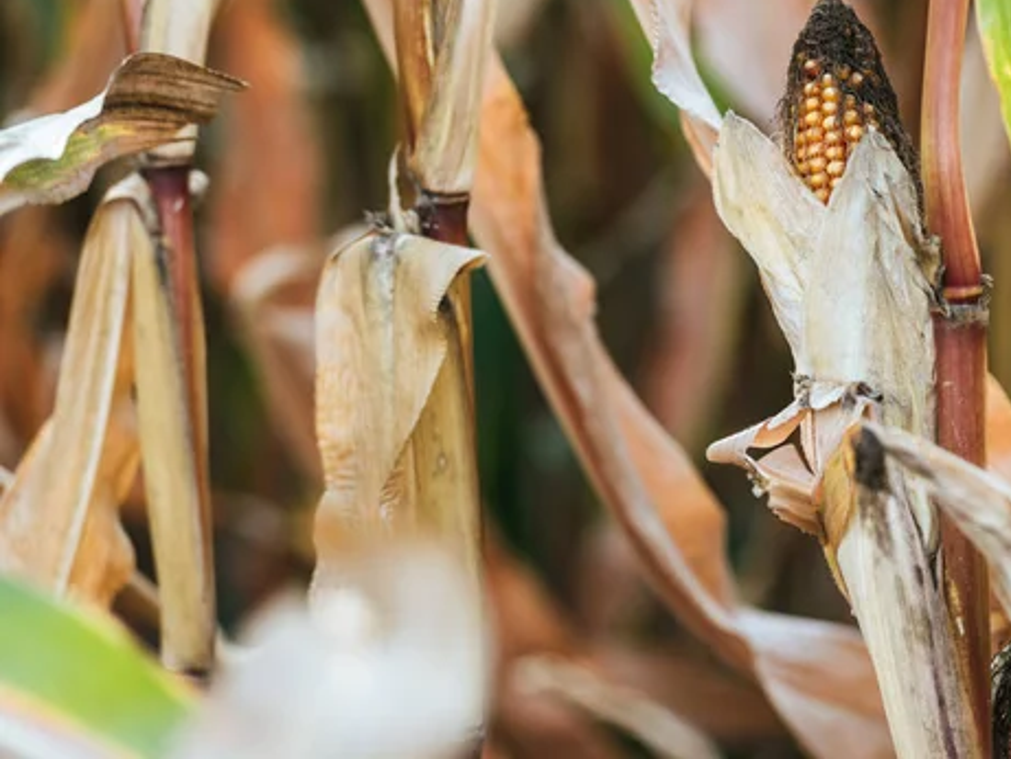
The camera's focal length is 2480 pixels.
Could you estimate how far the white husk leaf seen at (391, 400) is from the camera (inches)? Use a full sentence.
The depth of the white husk leaf seen at (391, 400) is 38.2 in.
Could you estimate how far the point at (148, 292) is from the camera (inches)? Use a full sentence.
The depth of the point at (148, 292) is 39.9 in.
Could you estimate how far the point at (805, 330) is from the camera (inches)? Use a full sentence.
The depth of the point at (805, 330) is 35.2 in.
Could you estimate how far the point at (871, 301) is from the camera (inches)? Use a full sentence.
The depth of the point at (871, 301) is 34.7 in.
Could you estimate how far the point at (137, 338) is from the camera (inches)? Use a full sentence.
The depth of the point at (137, 338) is 40.1 in.
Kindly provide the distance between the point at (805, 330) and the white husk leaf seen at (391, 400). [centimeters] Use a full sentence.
In the real scene, the point at (805, 330) and the white husk leaf seen at (391, 400) are separated by 17.8 cm, point to point.
